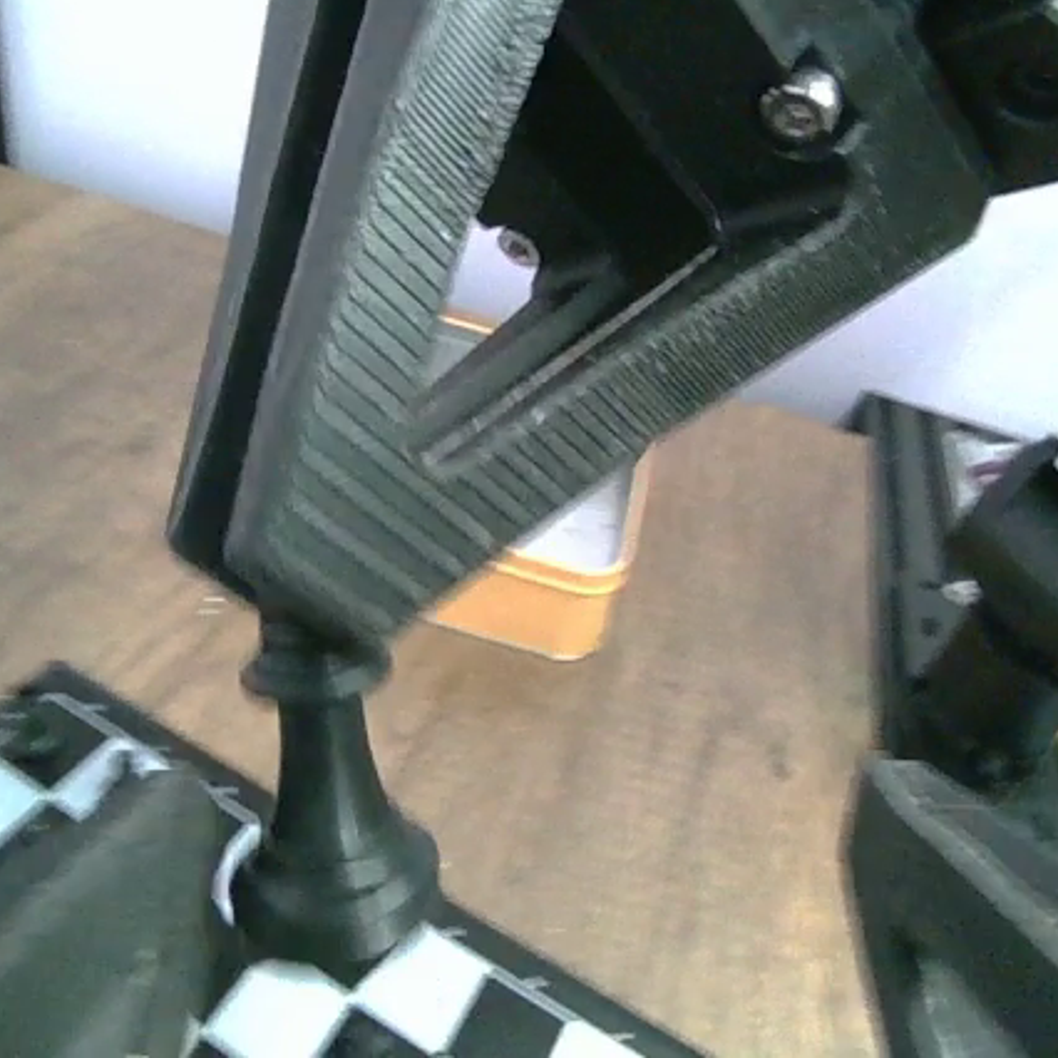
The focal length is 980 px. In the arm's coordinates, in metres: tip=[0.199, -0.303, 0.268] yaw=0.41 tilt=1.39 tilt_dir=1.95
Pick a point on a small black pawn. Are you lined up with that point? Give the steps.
Small black pawn: at (336, 882)
Spot straight below the gripper: below the image
Offset right in the image ≈ -0.018 m
Offset up in the image ≈ -0.003 m
Image right, in the arm's axes = (cos(yaw), sin(yaw)) = (cos(0.41), sin(0.41)) = (0.917, 0.399)
Image up, in the arm's axes = (-sin(yaw), cos(yaw)) = (-0.399, 0.917)
Move = offset right · image right + offset up · image up = -0.018 · (0.917, 0.399) + (-0.003) · (-0.399, 0.917) = (-0.015, -0.010) m
New position = tip + move = (0.199, -0.303) + (-0.015, -0.010) = (0.184, -0.313) m
Length of the move = √((-0.015)² + (-0.010)²) = 0.018 m
Lined up (within 0.02 m)? 0.018 < 0.02, so yes
